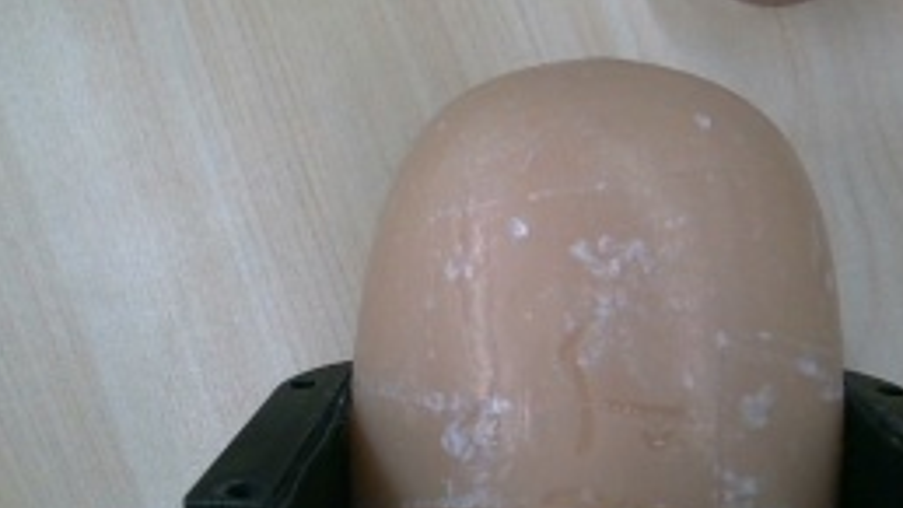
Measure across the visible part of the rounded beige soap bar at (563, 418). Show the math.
Real size ≈ 5.1 cm
Edge pixels: (355, 418), (838, 418)
Size in the image = 838 − 355 = 483 px
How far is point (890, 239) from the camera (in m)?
0.153
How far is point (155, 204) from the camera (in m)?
0.151
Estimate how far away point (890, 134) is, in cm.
15.4
